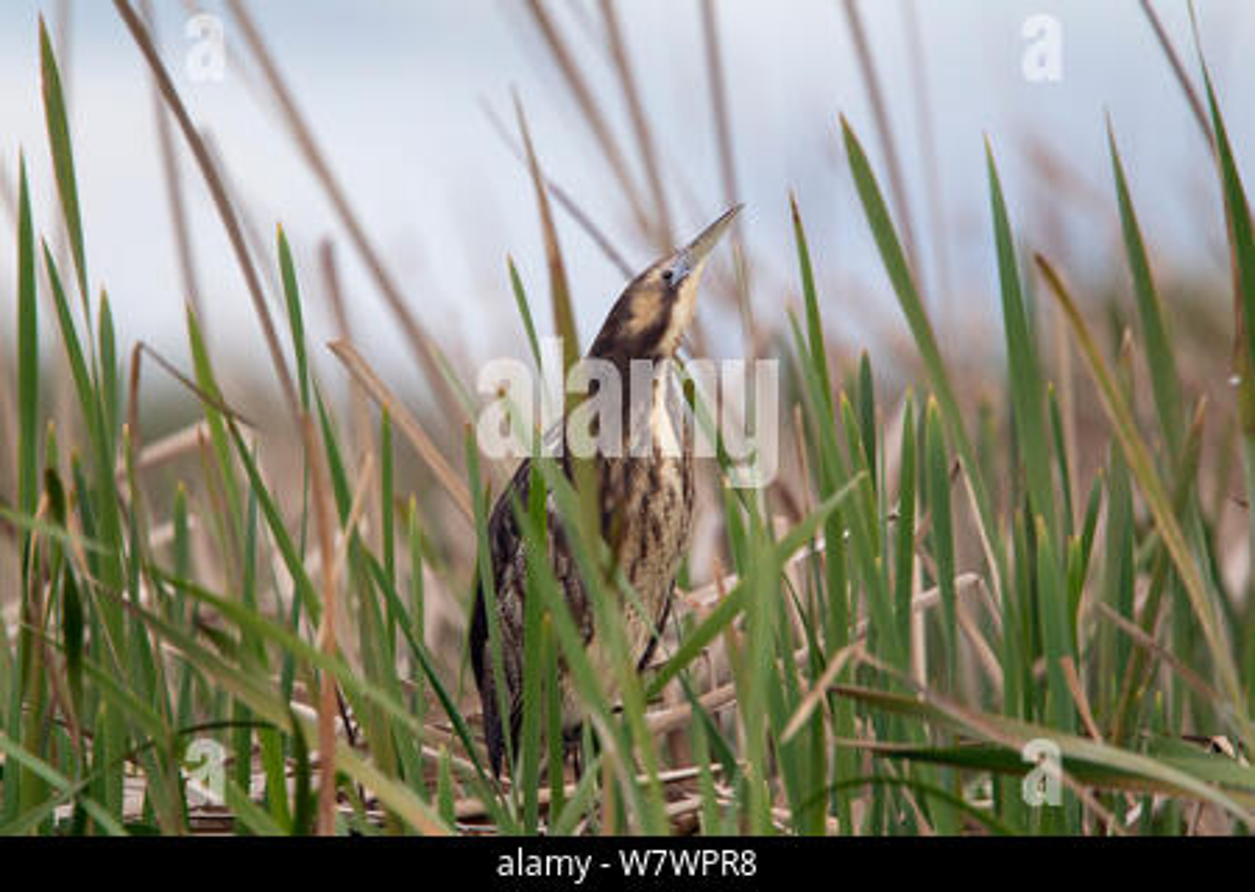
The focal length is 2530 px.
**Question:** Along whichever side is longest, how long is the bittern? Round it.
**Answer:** 2 feet

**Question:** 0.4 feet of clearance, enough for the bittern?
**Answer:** No

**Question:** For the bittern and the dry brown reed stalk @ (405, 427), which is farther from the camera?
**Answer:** The bittern

